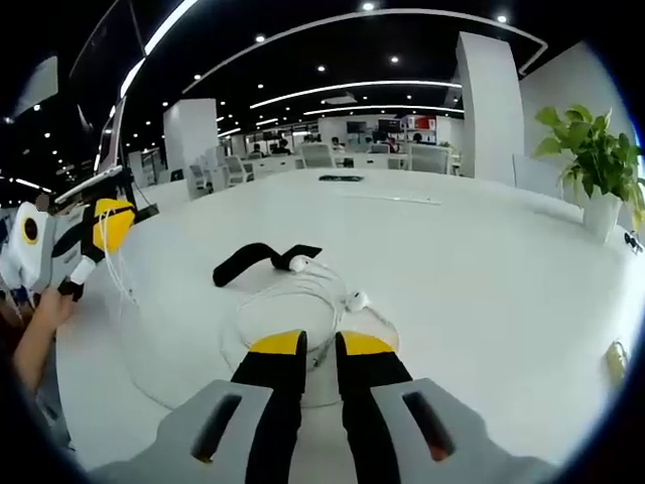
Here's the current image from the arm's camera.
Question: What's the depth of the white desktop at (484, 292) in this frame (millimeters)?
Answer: 149 mm

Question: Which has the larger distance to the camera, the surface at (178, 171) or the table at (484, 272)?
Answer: the surface at (178, 171)

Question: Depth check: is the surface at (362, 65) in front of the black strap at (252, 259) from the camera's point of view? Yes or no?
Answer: no

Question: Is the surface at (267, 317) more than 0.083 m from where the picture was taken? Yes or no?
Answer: yes

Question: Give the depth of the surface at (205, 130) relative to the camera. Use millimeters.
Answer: 3601 mm

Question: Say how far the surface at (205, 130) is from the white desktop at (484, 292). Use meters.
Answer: 4.928 m

